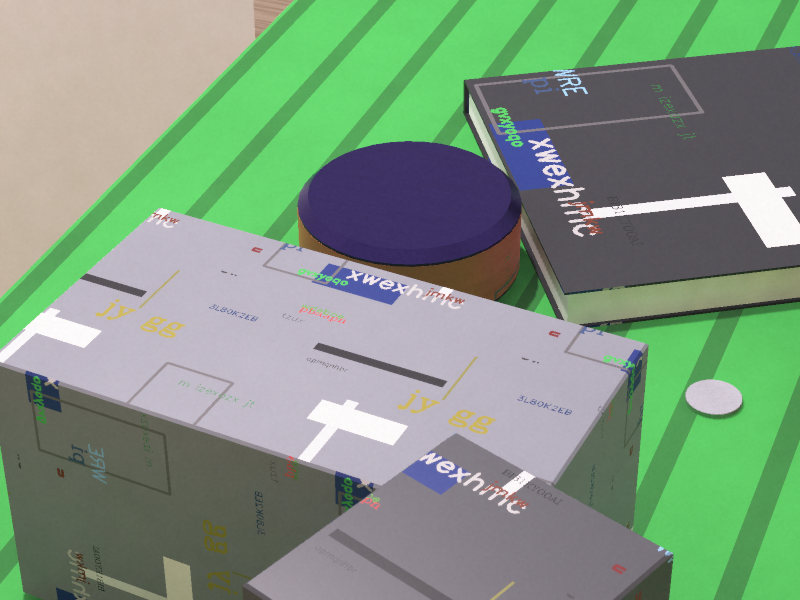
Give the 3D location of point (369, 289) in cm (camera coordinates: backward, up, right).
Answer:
(-58.6, 0.3, -0.9)

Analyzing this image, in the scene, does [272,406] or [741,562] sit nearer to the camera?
[272,406]

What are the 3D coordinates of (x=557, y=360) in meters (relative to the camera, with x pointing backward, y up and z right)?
(-0.556, -0.017, 0.045)

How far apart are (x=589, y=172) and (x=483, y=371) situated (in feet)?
0.81

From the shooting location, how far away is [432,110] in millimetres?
859

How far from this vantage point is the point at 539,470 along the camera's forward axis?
0.52m

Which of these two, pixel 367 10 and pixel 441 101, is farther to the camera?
pixel 367 10

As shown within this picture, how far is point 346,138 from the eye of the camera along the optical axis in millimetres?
840

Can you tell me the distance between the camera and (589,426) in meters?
0.53

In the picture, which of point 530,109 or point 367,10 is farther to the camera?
point 367,10

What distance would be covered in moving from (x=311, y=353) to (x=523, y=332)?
0.06m

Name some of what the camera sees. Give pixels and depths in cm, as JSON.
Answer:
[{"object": "box", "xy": [276, 407], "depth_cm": 53.9}, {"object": "coin", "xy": [713, 398], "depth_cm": 68.7}]

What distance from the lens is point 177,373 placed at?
55.2 centimetres

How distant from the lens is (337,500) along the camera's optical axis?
52.1 cm

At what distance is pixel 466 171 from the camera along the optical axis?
2.460 ft

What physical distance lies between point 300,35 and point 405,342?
1.257 ft

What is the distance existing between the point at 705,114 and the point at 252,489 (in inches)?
14.04

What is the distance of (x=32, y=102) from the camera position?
1269mm
